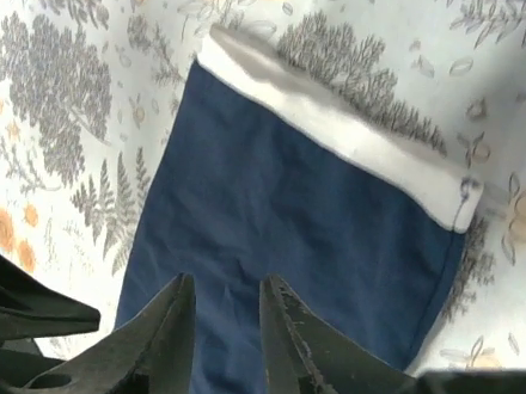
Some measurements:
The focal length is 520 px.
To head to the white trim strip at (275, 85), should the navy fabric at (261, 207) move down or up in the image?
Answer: up
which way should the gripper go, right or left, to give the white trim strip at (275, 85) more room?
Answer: left
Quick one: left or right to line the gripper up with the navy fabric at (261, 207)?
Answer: right
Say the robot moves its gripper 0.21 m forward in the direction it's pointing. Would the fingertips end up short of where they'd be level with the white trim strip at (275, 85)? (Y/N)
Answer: N
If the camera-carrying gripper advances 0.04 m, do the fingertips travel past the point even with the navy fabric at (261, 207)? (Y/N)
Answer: N
